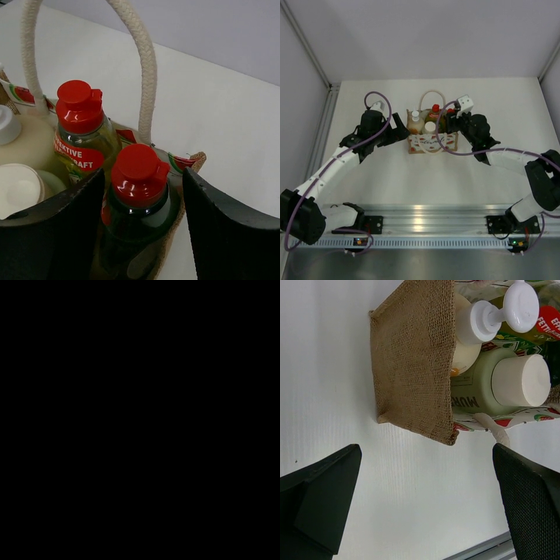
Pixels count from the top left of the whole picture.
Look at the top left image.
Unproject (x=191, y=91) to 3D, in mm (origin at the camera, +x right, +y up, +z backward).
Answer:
(99, 92, -436)

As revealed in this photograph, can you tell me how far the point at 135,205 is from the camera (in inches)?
4.89

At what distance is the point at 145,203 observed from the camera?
122 millimetres

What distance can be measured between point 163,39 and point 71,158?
424 millimetres

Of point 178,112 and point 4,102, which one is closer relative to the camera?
point 4,102

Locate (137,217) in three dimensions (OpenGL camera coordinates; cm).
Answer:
(-0.1, -4.4, -13.1)

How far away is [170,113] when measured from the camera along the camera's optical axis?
0.405 m

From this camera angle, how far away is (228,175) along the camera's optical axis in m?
0.337

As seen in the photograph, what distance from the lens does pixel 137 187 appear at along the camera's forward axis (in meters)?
0.116

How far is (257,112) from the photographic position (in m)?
0.408

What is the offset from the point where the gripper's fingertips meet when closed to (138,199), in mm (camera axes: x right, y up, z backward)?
(-3, -9, 30)

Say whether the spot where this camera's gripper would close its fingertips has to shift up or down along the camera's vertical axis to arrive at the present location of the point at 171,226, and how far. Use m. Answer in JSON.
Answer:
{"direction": "down", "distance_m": 0.035}

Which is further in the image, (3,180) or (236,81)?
(236,81)

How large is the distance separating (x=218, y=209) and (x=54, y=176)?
0.489ft

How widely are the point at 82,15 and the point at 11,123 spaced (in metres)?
0.471

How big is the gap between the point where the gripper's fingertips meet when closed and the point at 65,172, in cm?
10.2

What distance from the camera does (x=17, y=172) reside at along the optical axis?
0.545 feet

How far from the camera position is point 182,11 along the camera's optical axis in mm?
436

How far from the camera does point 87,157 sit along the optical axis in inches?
6.33

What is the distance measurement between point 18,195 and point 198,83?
383mm

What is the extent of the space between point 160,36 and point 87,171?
1.395ft

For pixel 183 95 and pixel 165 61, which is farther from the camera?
pixel 165 61

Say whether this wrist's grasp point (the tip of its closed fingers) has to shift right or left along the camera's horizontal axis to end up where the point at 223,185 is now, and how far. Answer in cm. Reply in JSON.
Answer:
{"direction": "right", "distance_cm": 12.1}

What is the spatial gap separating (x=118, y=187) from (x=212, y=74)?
16.21 inches

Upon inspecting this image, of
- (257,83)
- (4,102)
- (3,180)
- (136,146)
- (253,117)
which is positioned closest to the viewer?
(136,146)

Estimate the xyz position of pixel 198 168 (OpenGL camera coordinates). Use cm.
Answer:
(4.5, -2.2, -17.3)

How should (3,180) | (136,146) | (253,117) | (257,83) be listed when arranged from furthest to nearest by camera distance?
(257,83), (253,117), (3,180), (136,146)
